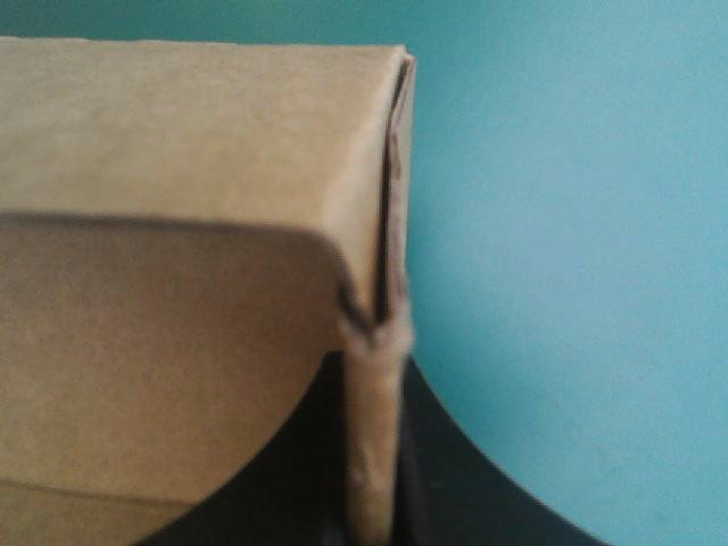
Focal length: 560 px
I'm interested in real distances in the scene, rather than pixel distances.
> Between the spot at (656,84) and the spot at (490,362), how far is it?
approximately 12.3 cm
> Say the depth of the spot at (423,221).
approximately 22.2 cm
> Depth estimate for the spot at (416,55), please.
approximately 22.9 cm
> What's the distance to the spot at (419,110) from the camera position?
approximately 22.6 cm
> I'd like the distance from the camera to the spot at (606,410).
approximately 20.7 cm
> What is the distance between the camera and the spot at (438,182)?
approximately 22.2 cm
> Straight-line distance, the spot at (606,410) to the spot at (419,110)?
approximately 13.3 cm
